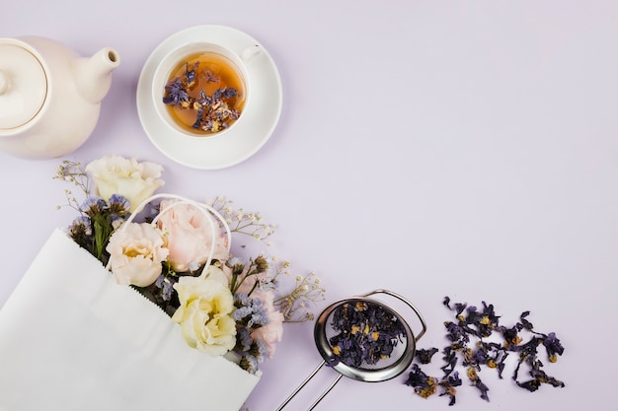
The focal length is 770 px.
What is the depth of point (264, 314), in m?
0.744
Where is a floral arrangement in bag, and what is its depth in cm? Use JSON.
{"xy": [187, 258], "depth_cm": 75.6}
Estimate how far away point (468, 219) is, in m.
0.858
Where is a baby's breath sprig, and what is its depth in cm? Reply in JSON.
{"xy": [243, 220], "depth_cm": 83.8}
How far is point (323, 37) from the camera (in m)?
0.853
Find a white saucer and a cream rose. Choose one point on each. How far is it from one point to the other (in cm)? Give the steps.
White saucer: pixel (239, 131), depth ≈ 80.7 cm
Cream rose: pixel (206, 312), depth ≈ 68.9 cm
Gap in the image plane ≈ 17.5 cm
Depth gap = 80.7 − 68.9 = 11.8 cm
Straight-line distance = √(gap in the image plane² + depth gap²) = √(17.5² + 11.8²) = 21.1 cm
